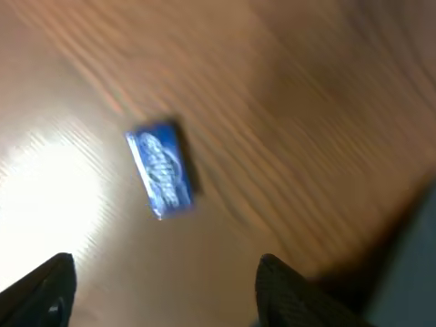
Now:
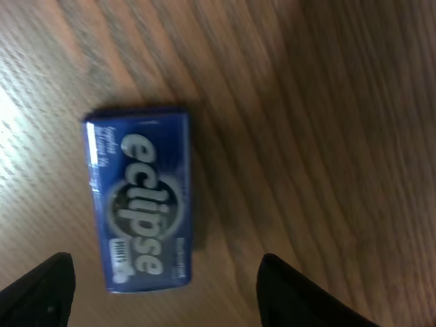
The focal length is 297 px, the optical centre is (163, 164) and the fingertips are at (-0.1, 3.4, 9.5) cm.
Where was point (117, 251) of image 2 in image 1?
[152, 189]
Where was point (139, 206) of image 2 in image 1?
[158, 167]
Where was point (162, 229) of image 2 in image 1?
[172, 177]
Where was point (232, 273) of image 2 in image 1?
[225, 207]
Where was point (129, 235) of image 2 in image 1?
[157, 182]
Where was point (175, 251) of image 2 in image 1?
[181, 189]
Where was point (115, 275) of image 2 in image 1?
[153, 201]
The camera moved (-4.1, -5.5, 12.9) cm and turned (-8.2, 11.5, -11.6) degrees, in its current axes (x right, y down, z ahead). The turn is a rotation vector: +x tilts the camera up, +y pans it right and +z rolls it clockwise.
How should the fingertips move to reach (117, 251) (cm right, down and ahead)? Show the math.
Same point in image 1: (152, 189)
Lens distortion: small
Without the rotation = (152, 189) rotated by (8.2, -11.5, 11.6) degrees = (91, 138)
Parallax in y = 138 - 251 = -113 px
Pixels from centre = 138 - 164 = -26 px
Depth = (focal length × move down - pixels from centre × move ahead) / parallax = (297 × (-5.5) - (-26) × 12.9) / (-113) = (-1633.5 - (-335.4)) / (-113) = -1298.1 / (-113) = 11.5 cm
Right of the camera = (x - centre x) × depth / focal length = (117 - 163) × 11.5 / 297 = -1.8 cm
Down from the camera = (y - centre y) × depth / focal length = (251 - 164) × 11.5 / 297 = 3.4 cm
From the fingertips = (right, down, depth) - fingertips = (-1.8, 3.4, 11.5) - (-0.1, 3.4, 9.5) = (-1.7, 0.0, 2.0) cm
If I closed now, would that point be between the fingertips? no
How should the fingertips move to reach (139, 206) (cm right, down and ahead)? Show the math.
Same point in image 1: (158, 167)
Lens distortion: small
Without the rotation = (158, 167) rotated by (8.2, -11.5, 11.6) degrees = (101, 117)
Parallax in y = 117 - 206 = -89 px
Pixels from centre = 117 - 164 = -47 px
Depth = (focal length × move down - pixels from centre × move ahead) / parallax = (297 × (-5.5) - (-47) × 12.9) / (-89) = (-1633.5 - (-606.3)) / (-89) = -1027.2 / (-89) = 11.5 cm
Right of the camera = (x - centre x) × depth / focal length = (139 - 163) × 11.5 / 297 = -0.9 cm
Down from the camera = (y - centre y) × depth / focal length = (206 - 164) × 11.5 / 297 = 1.6 cm
From the fingertips = (right, down, depth) - fingertips = (-0.9, 1.6, 11.5) - (-0.1, 3.4, 9.5) = (-0.8, -1.8, 2.0) cm
If I closed now, would that point be between the fingertips? no
